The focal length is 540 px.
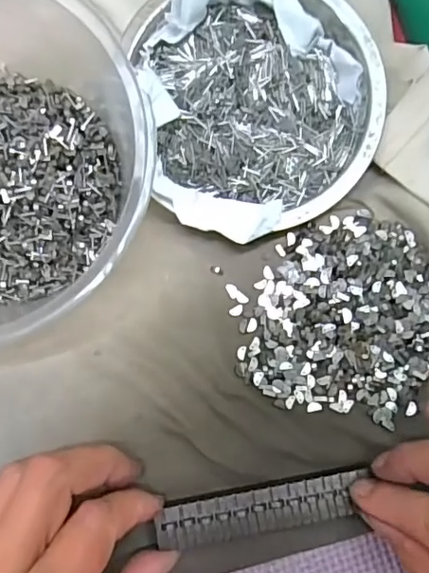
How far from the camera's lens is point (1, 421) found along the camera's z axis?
0.244 meters

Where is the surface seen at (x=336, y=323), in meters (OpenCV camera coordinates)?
(0.056, 0.017, 0.250)

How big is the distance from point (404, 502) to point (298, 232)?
0.123m

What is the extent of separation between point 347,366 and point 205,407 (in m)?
0.068

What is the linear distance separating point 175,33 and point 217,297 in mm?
125

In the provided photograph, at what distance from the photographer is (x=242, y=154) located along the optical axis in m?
0.255

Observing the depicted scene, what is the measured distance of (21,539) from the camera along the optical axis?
0.617ft

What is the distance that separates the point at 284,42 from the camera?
258 millimetres

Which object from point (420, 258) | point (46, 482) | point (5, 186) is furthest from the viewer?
point (420, 258)

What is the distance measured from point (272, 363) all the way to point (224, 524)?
7.2 cm

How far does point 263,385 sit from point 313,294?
4.8 cm

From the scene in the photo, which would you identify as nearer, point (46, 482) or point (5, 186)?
point (46, 482)

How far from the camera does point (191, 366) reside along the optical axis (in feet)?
0.821

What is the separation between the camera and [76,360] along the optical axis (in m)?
0.247

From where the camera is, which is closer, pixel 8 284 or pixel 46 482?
pixel 46 482

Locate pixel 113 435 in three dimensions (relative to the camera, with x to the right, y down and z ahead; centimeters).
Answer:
(-4.6, 6.7, 24.5)

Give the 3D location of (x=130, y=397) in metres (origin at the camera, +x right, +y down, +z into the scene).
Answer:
(-0.038, 0.050, 0.247)

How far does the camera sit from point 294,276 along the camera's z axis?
0.830 ft

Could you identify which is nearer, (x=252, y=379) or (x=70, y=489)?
(x=70, y=489)

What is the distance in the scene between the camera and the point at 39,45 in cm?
22.6

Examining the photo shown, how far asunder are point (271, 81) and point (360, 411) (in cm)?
16.1

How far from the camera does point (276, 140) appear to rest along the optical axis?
10.07 inches

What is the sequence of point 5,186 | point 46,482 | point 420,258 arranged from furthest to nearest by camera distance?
point 420,258 → point 5,186 → point 46,482
